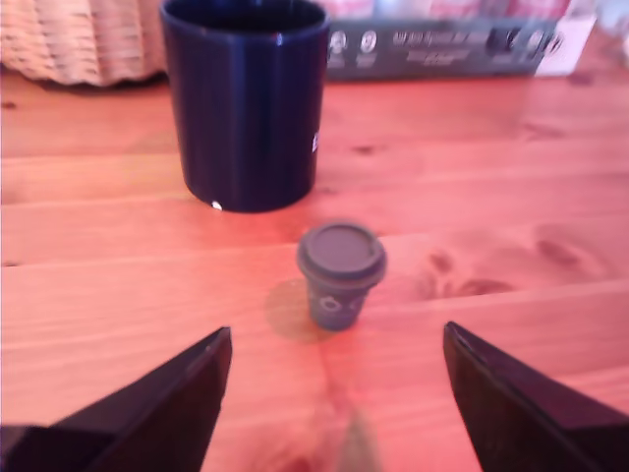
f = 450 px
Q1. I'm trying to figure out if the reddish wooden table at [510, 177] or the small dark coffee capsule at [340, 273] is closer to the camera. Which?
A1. Closer: the small dark coffee capsule

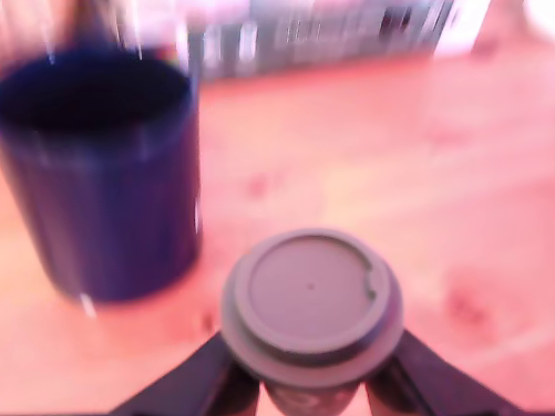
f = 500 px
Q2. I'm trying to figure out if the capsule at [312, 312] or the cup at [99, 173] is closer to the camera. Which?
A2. Closer: the capsule

